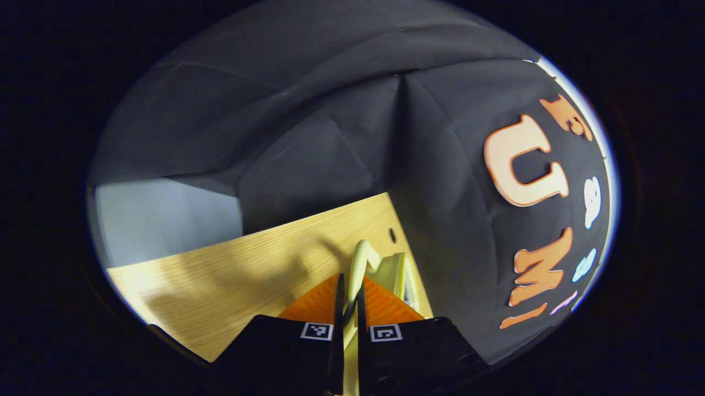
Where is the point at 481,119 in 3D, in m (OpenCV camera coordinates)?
(0.446, -0.320, 0.419)

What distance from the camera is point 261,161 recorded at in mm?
671

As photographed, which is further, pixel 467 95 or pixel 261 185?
pixel 261 185

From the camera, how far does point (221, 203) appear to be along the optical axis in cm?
73.8

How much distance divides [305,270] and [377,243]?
10.08 inches

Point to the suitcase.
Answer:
(361,258)

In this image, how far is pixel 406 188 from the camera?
2.070ft

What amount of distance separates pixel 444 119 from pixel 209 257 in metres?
0.696

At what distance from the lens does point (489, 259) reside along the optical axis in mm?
485

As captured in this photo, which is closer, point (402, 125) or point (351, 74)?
point (351, 74)

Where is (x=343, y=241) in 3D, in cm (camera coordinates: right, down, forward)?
(-1.3, 7.6, 28.7)

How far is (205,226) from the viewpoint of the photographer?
2.048ft

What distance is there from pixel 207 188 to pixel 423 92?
108.7 centimetres

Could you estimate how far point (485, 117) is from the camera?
16.07 inches

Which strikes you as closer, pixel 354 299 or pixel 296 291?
pixel 354 299

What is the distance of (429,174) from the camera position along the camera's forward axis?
0.571 metres

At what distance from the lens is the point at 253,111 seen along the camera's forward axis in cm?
43.6

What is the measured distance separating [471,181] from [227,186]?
1073 mm
